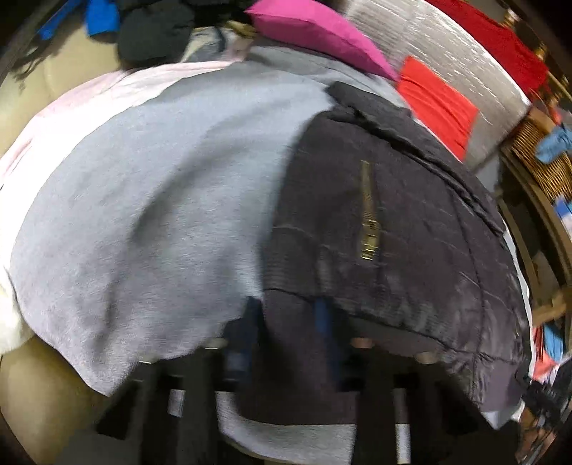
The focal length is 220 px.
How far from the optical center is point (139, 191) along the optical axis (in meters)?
0.143

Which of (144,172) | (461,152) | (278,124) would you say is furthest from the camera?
(461,152)

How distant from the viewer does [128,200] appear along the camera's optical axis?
136 millimetres

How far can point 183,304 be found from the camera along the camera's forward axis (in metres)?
0.116

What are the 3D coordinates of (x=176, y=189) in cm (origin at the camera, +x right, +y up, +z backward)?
(-8.7, 4.3, -15.4)

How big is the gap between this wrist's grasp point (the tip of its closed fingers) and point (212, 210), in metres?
0.084

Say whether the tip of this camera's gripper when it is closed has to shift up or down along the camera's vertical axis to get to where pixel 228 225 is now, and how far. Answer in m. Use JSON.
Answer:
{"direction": "up", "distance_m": 0.048}

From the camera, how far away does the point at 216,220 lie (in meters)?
0.151

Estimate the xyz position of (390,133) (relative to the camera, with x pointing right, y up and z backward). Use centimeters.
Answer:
(16.3, 17.1, -28.2)

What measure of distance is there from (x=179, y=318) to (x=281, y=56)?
59.4 cm

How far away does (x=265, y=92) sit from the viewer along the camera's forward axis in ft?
0.971

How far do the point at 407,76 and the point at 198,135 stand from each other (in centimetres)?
91.1

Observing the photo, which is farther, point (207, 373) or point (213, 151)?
point (213, 151)

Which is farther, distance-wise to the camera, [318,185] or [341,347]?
[318,185]

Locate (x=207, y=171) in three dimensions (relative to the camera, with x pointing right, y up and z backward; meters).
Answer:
(-0.067, 0.062, -0.172)

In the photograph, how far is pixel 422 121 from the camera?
2.007 feet

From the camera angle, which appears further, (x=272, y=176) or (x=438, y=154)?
(x=438, y=154)

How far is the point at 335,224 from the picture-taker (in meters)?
0.165

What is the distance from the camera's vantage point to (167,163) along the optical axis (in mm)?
165

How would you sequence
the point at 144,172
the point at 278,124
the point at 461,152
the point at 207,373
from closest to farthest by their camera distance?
the point at 207,373 < the point at 144,172 < the point at 278,124 < the point at 461,152

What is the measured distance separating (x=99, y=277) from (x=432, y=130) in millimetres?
964

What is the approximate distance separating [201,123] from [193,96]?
0.087 m

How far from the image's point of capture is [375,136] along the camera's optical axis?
11.36 inches

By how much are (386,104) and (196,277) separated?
1.559ft

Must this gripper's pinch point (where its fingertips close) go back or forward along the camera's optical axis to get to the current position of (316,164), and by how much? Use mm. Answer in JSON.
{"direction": "forward", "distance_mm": 67}

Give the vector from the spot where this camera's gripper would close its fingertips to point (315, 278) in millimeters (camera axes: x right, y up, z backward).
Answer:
(19, 12, -8)

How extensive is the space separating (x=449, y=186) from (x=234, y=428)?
413 millimetres
